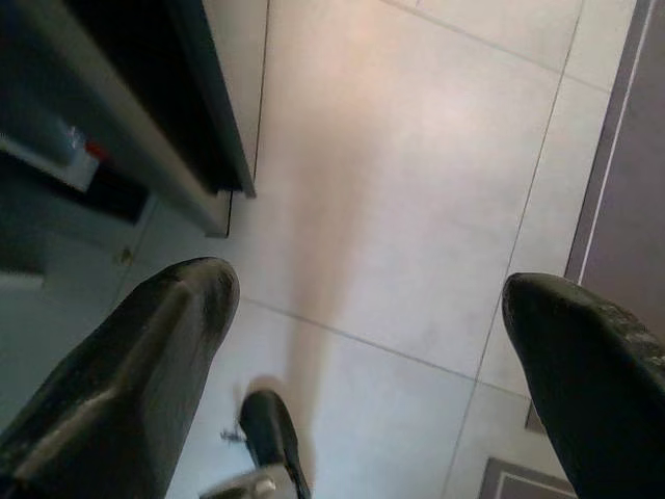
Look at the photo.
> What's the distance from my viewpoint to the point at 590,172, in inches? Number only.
28.7
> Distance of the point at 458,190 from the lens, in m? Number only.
0.702
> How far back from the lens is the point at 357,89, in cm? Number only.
70.2
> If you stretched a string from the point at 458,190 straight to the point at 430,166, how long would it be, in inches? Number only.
2.4
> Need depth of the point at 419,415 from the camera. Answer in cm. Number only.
66.1
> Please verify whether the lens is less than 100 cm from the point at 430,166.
yes
